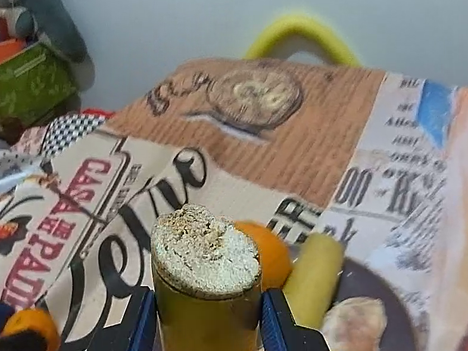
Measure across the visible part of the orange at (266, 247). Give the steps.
True size: about 5.0 cm
Edge pixels: (255, 222), (283, 285)
Size in the image = sqrt((283 - 255)^2 + (285 - 222)^2) = 69 px
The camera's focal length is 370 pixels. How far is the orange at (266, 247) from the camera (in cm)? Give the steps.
Depth = focal length * true size / size in the image = 370 * 5.0 / 69 = 26.8 cm
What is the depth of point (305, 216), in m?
0.35
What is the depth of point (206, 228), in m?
0.12
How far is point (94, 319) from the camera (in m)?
0.29
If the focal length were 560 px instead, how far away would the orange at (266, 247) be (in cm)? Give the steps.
Depth = focal length * true size / size in the image = 560 * 5.0 / 69 = 40.6 cm
